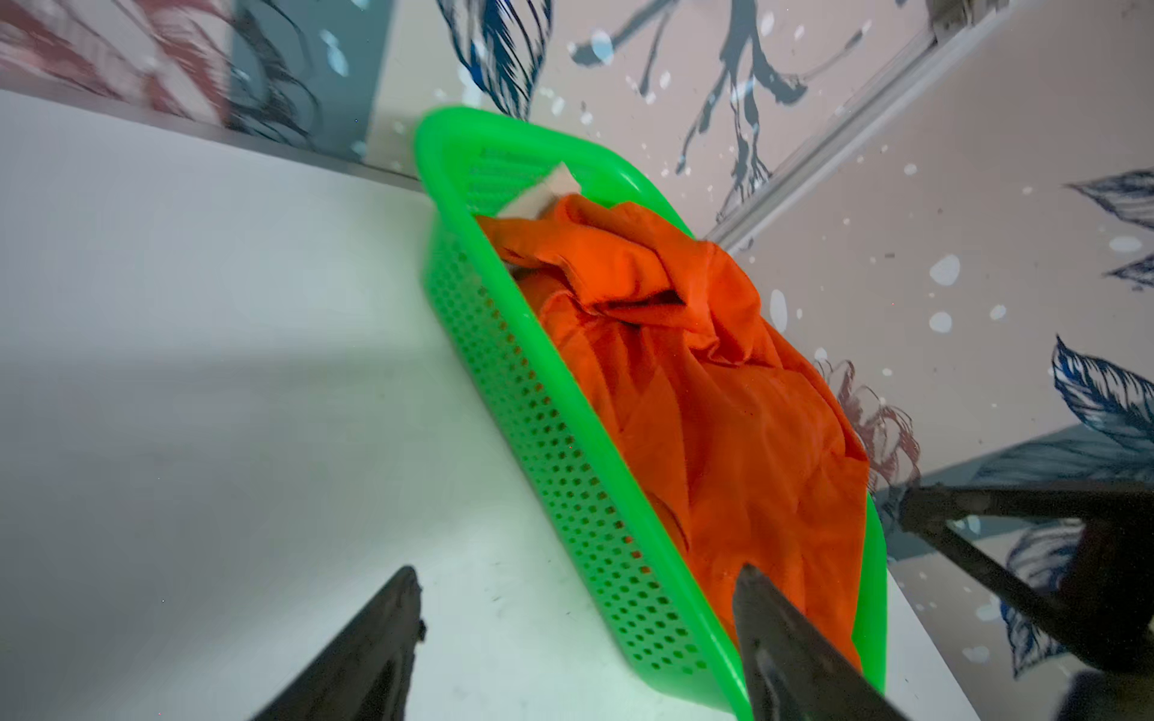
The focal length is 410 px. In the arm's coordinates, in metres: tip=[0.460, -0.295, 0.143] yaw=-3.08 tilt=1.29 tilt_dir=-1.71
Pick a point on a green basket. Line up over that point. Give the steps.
Green basket: pixel (482, 154)
Going straight down, the gripper lands at: (391, 666)
Gap right in the image ≈ -0.042 m, after correcting for the viewing angle (in raw pixels, the point is right of the landing spot)
Gap up in the image ≈ 0.241 m
Image right, in the arm's axes = (cos(yaw), sin(yaw)) = (cos(-3.08), sin(-3.08)) = (-0.998, -0.062)
Image up, in the arm's axes = (-sin(yaw), cos(yaw)) = (0.062, -0.998)
Move = gap right · image right + gap up · image up = -0.042 · (-0.998, -0.062) + 0.241 · (0.062, -0.998) = (0.057, -0.238) m
Goal = tip + move = (0.460, -0.295) + (0.057, -0.238) = (0.517, -0.533) m
Length of the move = √(0.057² + (-0.238)²) = 0.245 m
Lined up before the move (within 0.02 m)? 0.245 ≥ 0.02, so no
